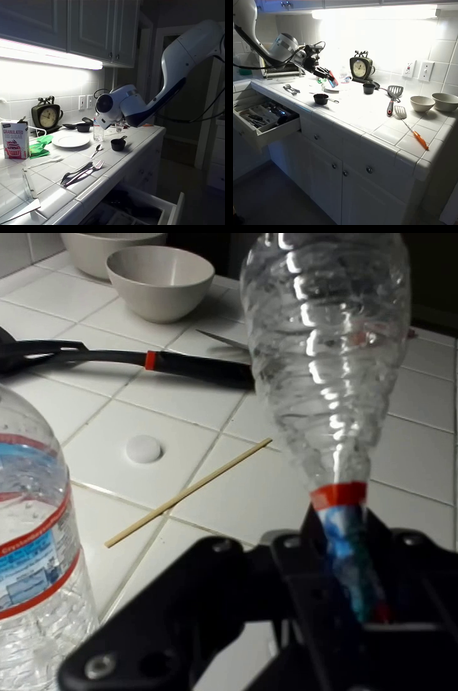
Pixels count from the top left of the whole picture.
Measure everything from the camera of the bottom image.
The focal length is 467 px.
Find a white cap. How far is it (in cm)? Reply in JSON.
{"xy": [144, 449], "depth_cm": 41.3}
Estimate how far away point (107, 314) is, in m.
0.61
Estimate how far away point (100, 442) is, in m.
0.42
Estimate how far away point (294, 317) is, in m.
0.14
